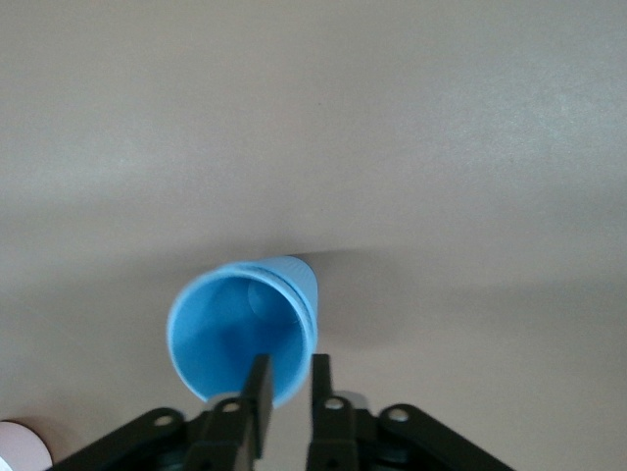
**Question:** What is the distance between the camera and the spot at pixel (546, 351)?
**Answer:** 12.0 in

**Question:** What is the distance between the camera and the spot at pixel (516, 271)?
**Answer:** 11.9 in

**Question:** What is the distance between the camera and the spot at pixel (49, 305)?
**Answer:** 14.7 in

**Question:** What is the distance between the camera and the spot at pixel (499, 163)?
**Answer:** 11.5 in

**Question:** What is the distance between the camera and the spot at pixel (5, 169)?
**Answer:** 14.2 in

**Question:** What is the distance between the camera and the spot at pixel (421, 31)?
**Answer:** 11.4 in

